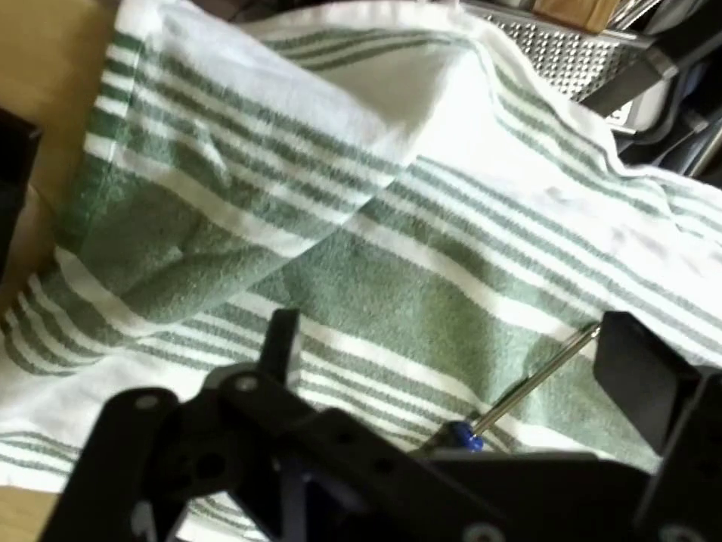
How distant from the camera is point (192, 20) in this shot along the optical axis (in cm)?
22.8

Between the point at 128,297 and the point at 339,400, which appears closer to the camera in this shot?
the point at 128,297

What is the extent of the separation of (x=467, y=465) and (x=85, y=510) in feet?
0.198

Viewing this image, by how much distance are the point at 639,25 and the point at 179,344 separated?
1.167ft

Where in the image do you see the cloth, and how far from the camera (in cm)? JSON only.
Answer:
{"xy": [382, 292], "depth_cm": 30.1}

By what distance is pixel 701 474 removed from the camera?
8.4 centimetres

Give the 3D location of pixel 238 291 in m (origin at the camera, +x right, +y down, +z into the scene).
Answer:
(-0.058, 0.009, 0.259)

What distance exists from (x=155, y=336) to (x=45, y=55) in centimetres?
14.8

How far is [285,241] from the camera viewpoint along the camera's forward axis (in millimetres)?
253

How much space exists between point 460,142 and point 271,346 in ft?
0.557

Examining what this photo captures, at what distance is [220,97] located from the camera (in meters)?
0.239

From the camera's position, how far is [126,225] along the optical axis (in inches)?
10.37

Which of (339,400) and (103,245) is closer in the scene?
(103,245)

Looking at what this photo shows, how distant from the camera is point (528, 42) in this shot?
14.59 inches

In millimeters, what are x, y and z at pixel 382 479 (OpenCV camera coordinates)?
(3, 30, 81)

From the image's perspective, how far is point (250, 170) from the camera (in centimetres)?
24.8

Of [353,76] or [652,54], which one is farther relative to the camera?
[652,54]

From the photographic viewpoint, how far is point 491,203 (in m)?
0.277
